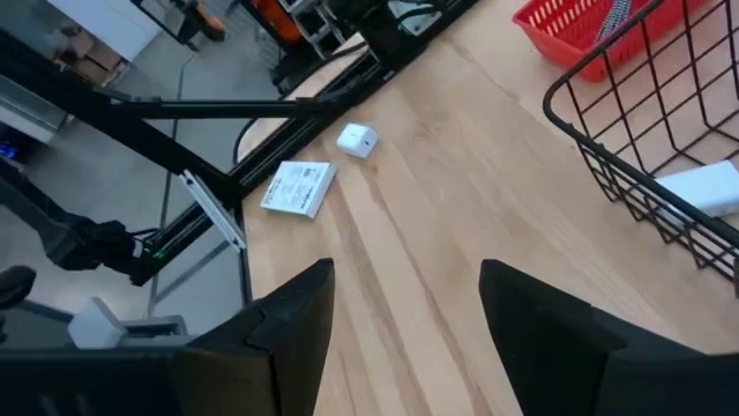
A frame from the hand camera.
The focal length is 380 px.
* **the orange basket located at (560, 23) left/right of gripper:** right
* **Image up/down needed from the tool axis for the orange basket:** up
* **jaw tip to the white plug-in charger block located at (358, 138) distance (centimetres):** 41.5
